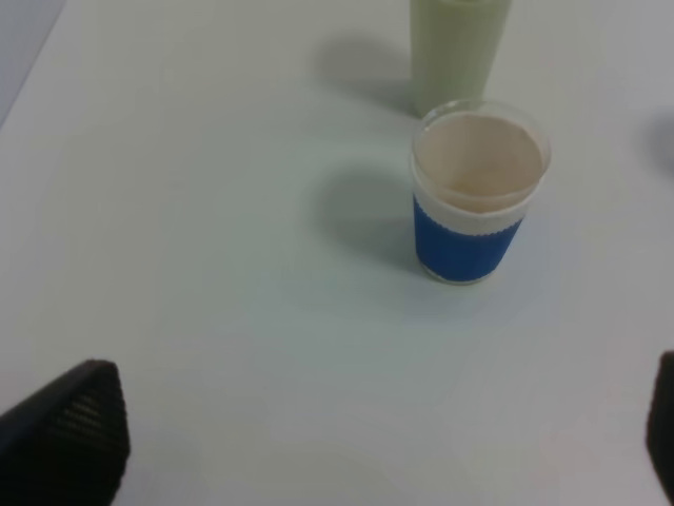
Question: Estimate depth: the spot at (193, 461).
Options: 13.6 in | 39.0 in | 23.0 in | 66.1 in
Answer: 13.6 in

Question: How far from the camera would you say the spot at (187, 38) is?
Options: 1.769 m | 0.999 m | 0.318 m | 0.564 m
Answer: 0.564 m

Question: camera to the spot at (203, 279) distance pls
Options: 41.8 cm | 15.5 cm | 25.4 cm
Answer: 41.8 cm

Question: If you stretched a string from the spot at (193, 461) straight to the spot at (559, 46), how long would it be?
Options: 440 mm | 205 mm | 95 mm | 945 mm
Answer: 440 mm

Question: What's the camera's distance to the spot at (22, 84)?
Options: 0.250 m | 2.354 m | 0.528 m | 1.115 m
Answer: 0.528 m

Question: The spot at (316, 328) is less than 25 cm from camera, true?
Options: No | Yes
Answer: No

